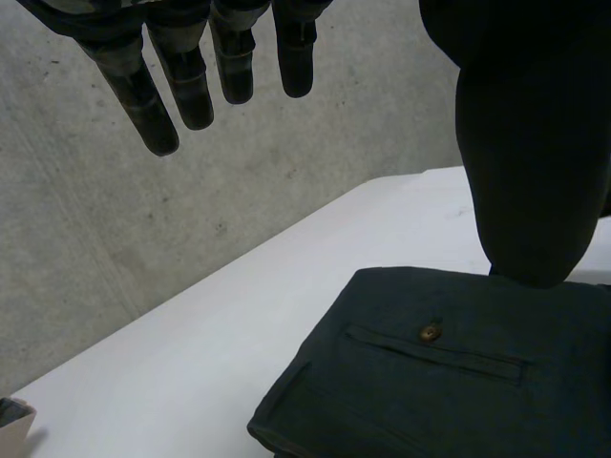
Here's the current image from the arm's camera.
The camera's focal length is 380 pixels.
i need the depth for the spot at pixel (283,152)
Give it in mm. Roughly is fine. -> about 833 mm
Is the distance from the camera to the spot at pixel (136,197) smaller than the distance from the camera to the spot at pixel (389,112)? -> yes
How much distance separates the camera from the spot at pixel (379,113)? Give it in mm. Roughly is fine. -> about 1023 mm
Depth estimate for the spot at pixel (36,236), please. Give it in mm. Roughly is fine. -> about 565 mm
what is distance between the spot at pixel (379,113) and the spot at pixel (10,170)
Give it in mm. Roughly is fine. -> about 828 mm
